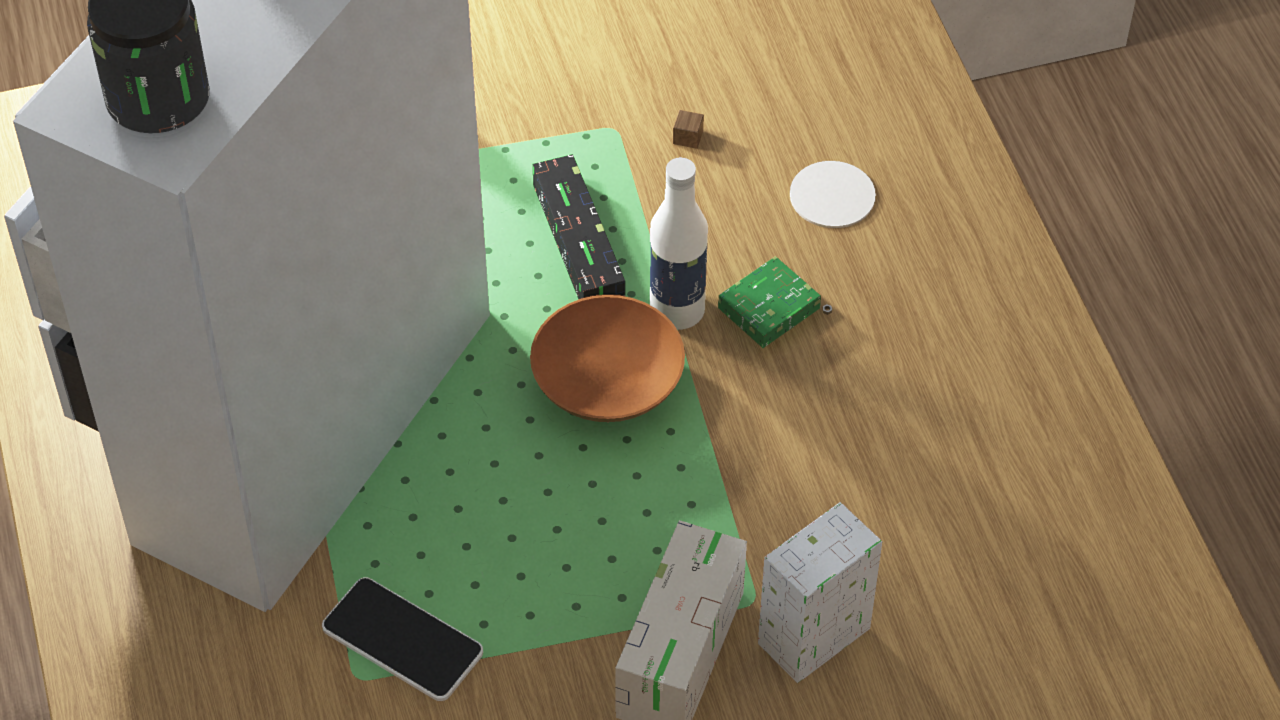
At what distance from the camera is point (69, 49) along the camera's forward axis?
13.412ft

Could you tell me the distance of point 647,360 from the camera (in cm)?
283.4

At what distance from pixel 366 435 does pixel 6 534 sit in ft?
3.423

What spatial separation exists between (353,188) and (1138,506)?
891 millimetres

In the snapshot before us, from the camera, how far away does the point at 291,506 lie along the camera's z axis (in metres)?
2.595

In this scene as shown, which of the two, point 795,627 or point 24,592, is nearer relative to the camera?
point 795,627

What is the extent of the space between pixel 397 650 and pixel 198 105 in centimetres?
67.7

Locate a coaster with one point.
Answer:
[832, 194]

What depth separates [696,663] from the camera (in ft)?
8.223

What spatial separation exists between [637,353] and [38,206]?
0.780 metres

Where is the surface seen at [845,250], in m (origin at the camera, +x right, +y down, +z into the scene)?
(0.228, -0.121, 2.935)

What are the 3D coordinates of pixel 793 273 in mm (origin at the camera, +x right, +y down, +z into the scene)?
(167, -94, 2884)

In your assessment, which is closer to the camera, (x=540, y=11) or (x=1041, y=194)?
(x=540, y=11)

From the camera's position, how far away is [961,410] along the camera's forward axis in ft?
9.201

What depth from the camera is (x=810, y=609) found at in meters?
2.502

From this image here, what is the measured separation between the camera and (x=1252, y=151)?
3971mm

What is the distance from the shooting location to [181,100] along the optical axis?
2150mm

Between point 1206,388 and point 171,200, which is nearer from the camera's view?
point 171,200
